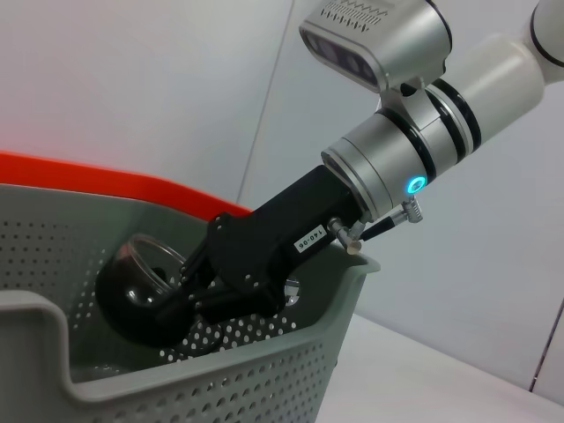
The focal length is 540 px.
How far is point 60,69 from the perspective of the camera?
1.393ft

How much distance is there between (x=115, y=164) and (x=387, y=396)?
0.420 m

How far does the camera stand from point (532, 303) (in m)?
0.843

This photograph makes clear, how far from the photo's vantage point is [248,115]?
648 millimetres

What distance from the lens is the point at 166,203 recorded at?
507mm

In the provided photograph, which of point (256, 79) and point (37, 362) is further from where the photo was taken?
point (256, 79)

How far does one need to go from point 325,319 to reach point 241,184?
375mm

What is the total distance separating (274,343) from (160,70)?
0.328 meters

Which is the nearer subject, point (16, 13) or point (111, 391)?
point (111, 391)

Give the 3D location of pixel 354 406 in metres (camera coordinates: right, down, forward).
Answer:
(0.087, 0.214, 0.602)

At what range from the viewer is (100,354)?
508mm

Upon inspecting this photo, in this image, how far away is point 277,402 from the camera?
1.013 feet

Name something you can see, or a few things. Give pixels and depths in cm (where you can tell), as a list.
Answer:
- cup (140, 280)
- bin wall (221, 389): 25.3 cm

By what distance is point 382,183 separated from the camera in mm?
343

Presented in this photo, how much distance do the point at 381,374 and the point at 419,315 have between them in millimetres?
240

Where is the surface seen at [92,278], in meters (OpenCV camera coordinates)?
(-0.165, 0.057, 0.486)

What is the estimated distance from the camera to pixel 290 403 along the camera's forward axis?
32.7 cm

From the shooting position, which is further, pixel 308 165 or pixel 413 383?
pixel 308 165
